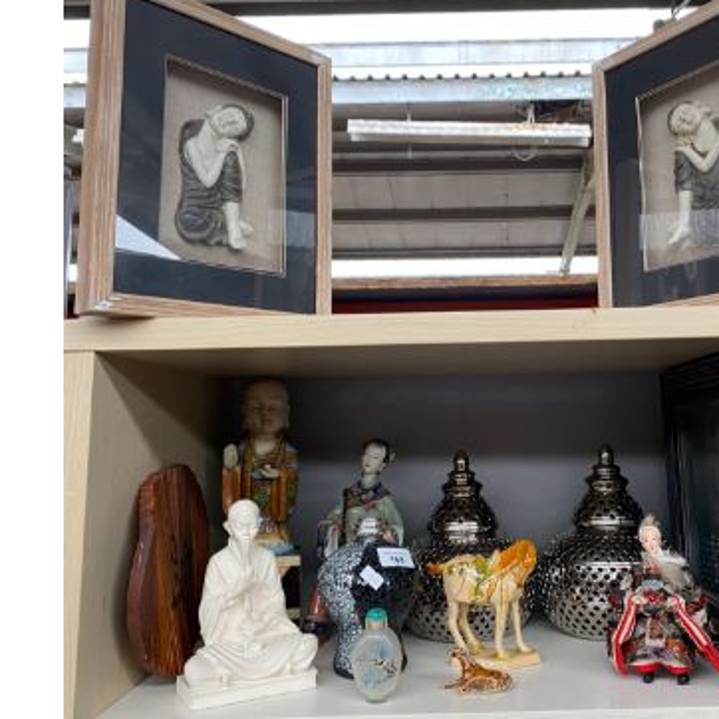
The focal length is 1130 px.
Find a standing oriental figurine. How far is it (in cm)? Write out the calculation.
Location: (352, 519)
Edge pixels: (308, 630), (388, 443)
Size in the image = √((388 − 308)² + (630 − 443)²) = 203 px
Real size ≈ 21.8 cm
Depth = focal length × real size / size in the image = 1130 × 21.8 / 203 = 121.3 cm
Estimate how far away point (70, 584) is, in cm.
93.8
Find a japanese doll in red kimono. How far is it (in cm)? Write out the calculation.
Location: (660, 614)
Edge pixels: (644, 519), (680, 684)
Size in the image = √((680 − 644)² + (684 − 519)²) = 169 px
Real size ≈ 15.3 cm
Depth = focal length × real size / size in the image = 1130 × 15.3 / 169 = 102.3 cm
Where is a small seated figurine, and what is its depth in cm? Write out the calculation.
Location: (245, 626)
Edge pixels: (245, 501), (245, 700)
Size in the image = 700 − 501 = 199 px
Real size ≈ 18.0 cm
Depth = focal length × real size / size in the image = 1130 × 18.0 / 199 = 102.2 cm
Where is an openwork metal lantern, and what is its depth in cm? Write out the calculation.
Location: (590, 555)
Edge pixels: (567, 632), (610, 447)
Size in the image = √((610 − 567)² + (632 − 447)²) = 190 px
Real size ≈ 19.4 cm
Depth = focal length × real size / size in the image = 1130 × 19.4 / 190 = 115.4 cm
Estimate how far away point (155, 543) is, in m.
1.02
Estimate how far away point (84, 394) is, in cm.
96.0
